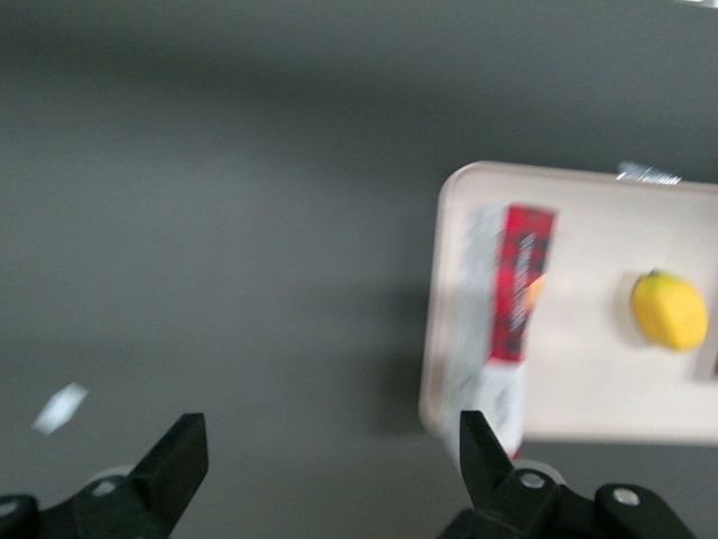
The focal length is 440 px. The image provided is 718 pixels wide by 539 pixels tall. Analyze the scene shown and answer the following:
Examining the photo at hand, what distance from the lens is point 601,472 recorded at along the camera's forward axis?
0.46 metres

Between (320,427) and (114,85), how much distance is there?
0.36 meters

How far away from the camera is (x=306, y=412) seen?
425 millimetres

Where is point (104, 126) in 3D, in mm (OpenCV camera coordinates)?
(-223, -129, 375)

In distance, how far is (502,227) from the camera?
36.0 centimetres

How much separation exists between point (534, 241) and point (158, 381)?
357 mm

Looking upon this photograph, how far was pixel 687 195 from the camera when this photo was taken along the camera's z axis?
1.423ft

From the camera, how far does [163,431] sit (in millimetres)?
413

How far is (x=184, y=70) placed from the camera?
1.232 ft

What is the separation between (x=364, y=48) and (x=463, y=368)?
0.970ft

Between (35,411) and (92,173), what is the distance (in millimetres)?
225

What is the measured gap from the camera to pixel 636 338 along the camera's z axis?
1.467 feet

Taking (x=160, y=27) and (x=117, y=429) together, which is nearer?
(x=160, y=27)

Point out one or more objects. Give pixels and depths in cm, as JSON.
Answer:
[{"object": "box", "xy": [511, 303], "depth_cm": 34.2}]

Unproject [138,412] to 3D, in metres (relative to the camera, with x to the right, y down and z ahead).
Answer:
(-0.211, 0.129, 0.408)

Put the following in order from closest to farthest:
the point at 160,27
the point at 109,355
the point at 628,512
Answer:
1. the point at 628,512
2. the point at 160,27
3. the point at 109,355

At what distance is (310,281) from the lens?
0.41 meters

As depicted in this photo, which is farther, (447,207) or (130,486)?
(447,207)
